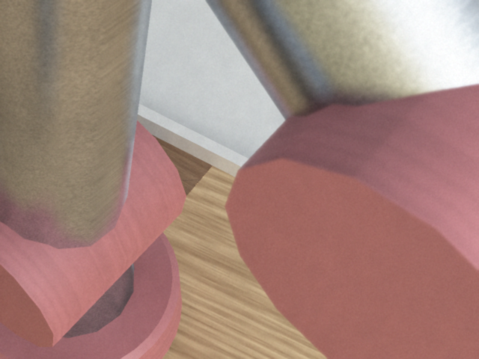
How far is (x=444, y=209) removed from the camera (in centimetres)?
23.4

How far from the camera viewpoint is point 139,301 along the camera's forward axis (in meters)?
0.633

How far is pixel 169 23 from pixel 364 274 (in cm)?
54.7

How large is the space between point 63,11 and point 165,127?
36.2 cm

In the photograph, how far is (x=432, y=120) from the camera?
24.7cm

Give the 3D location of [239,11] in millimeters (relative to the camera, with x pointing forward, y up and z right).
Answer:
(260, 39, 0)

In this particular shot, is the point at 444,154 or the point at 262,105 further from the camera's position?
the point at 262,105

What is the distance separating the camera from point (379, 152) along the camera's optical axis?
0.242 m

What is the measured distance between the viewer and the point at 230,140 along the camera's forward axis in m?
0.734

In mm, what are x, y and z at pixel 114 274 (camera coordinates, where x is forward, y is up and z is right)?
(568, -48, -63)

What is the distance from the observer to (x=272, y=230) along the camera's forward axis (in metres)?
0.281

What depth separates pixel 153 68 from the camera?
768 millimetres

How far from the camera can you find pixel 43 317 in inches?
21.05

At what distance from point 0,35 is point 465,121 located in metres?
0.191

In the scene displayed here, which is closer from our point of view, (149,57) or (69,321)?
(69,321)

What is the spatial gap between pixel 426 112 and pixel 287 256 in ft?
0.191

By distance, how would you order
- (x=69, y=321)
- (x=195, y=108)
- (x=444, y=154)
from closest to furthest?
(x=444, y=154) < (x=69, y=321) < (x=195, y=108)

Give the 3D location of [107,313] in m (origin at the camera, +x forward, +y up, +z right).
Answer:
(0.616, -0.073, -0.072)

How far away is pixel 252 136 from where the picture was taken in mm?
736

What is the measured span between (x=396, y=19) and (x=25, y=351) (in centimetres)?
41.9

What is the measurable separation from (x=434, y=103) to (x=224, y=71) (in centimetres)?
52.2

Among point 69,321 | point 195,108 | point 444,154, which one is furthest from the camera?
point 195,108
